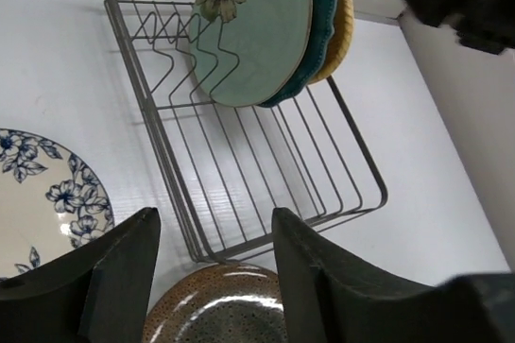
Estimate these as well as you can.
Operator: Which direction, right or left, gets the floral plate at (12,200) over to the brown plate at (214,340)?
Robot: right
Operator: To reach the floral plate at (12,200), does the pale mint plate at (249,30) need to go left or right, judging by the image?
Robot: left
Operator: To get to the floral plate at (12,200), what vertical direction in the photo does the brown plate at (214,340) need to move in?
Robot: up
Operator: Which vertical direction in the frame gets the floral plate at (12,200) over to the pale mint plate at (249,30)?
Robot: up
